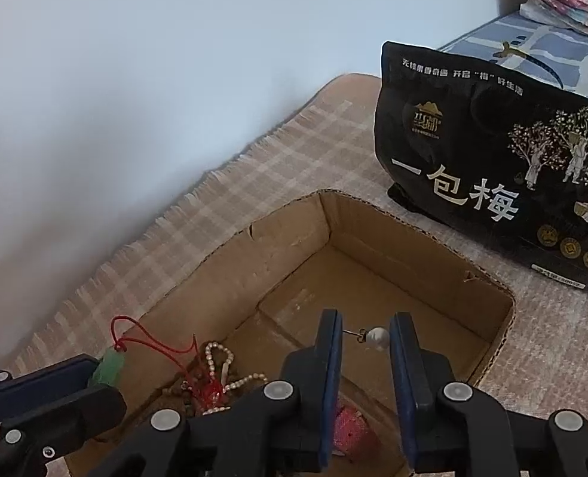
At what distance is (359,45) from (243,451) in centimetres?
56.2

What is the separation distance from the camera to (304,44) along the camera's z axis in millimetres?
437

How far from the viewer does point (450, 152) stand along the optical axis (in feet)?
0.808

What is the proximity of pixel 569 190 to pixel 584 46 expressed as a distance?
712 mm

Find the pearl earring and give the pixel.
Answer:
[376, 337]

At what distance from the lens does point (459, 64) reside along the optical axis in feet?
0.676

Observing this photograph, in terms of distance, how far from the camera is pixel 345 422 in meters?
0.156

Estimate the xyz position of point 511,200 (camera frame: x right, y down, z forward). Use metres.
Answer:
(0.154, -0.026, 0.228)

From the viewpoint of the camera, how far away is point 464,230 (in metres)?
0.273

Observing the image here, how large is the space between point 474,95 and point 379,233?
116mm

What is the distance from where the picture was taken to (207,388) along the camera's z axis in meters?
0.235

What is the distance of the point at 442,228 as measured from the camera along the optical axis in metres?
0.293

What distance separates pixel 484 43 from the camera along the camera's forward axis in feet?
2.031

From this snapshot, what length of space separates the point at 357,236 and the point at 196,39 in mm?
272

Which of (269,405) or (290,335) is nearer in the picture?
(269,405)

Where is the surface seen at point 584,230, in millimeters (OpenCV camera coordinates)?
(188, -4, 186)

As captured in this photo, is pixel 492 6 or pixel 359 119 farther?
pixel 492 6

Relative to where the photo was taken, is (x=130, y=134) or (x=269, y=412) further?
(x=130, y=134)
